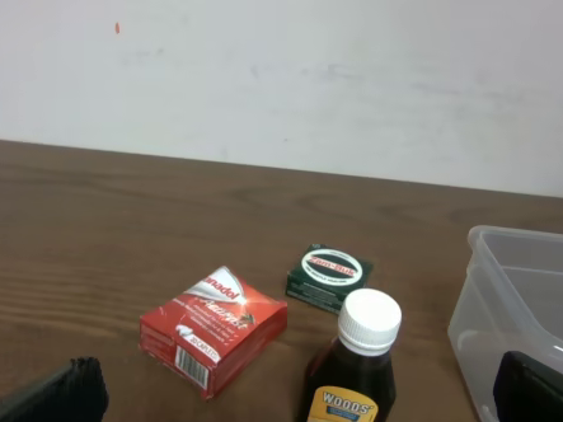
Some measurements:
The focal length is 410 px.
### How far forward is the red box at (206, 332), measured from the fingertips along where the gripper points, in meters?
around 0.150 m

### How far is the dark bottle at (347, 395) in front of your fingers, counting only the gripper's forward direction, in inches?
around 3.5 in

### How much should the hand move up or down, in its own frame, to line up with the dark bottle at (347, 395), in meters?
0.105 m down

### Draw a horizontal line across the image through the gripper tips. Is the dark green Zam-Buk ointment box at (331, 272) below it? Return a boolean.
false

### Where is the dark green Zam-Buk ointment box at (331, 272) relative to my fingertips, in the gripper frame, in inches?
1.4 in right, 5.0 in down, 9.7 in forward

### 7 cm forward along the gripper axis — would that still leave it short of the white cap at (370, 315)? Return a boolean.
true

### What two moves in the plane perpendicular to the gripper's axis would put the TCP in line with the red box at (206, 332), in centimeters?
5.7 cm left, 11.4 cm down

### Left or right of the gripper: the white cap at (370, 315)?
right

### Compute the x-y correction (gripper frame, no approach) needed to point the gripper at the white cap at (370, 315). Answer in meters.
0.040 m right, 0.056 m down

